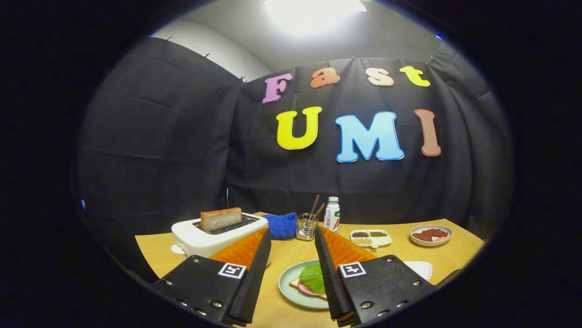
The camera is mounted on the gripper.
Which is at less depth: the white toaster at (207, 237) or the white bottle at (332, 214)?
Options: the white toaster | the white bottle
the white toaster

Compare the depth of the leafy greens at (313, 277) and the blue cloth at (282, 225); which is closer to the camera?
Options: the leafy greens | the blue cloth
the leafy greens

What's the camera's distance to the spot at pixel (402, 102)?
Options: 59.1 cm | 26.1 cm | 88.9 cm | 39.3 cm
59.1 cm

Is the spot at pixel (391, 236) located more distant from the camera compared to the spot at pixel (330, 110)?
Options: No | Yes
No

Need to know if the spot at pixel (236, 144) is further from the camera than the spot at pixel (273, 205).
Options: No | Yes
Yes

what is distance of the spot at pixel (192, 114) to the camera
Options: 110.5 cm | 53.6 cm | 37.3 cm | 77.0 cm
77.0 cm

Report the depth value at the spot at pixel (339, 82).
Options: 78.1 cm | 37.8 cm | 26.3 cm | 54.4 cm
78.1 cm

